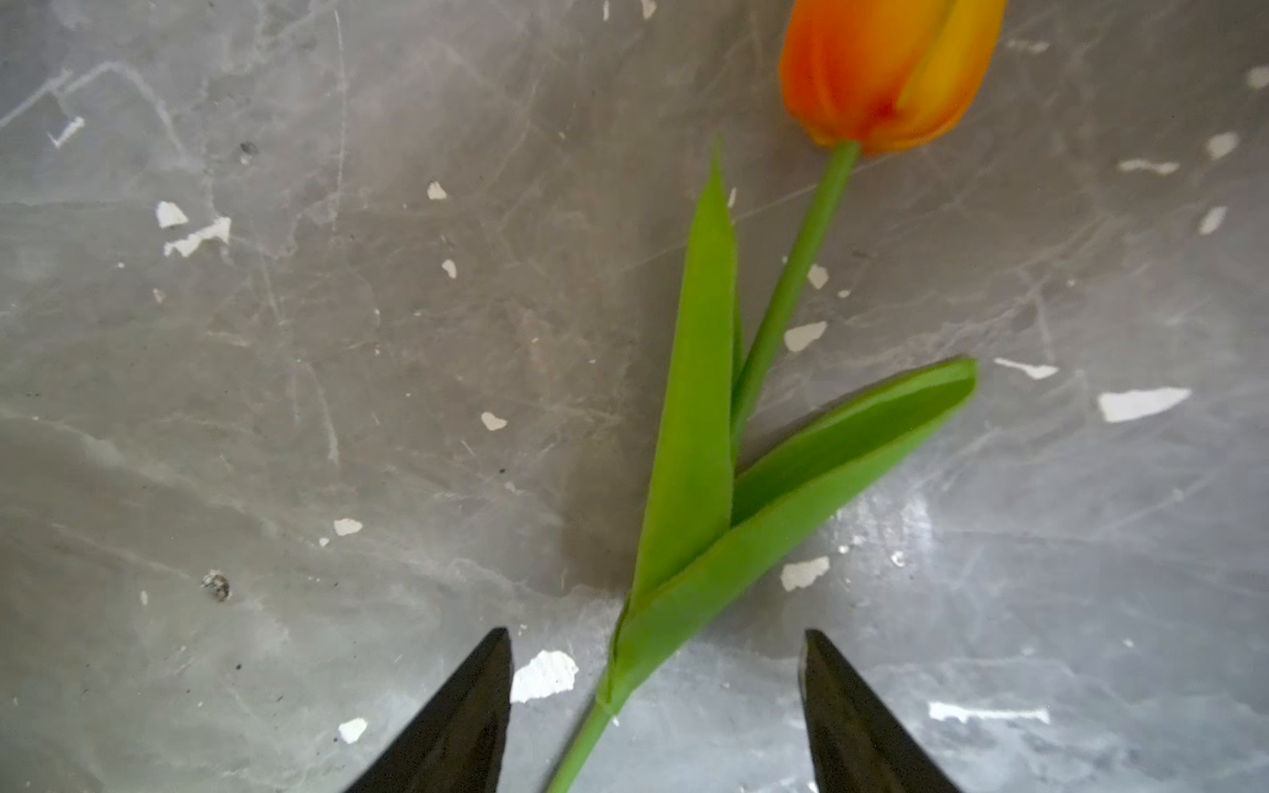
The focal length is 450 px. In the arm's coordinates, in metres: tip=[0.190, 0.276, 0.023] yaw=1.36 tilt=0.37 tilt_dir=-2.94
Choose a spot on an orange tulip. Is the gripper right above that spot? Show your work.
Orange tulip: at (883, 64)
Where the gripper would land: (657, 623)
Offset right in the picture ≈ 0.038 m
Offset up in the picture ≈ 0.104 m
Picture right, in the arm's axes = (cos(yaw), sin(yaw)) = (cos(1.36), sin(1.36)) = (0.209, 0.978)
Picture up, in the arm's axes = (-sin(yaw), cos(yaw)) = (-0.978, 0.209)
Move = offset right * picture right + offset up * picture up = 0.038 * (0.209, 0.978) + 0.104 * (-0.978, 0.209) = (-0.094, 0.059) m
Target = tip + move = (0.190, 0.276) + (-0.094, 0.059) = (0.096, 0.335) m
Length of the move = sqrt((-0.094)^2 + 0.059^2) = 0.111 m
Lined up (within 0.02 m)? 0.111 >= 0.02, so no
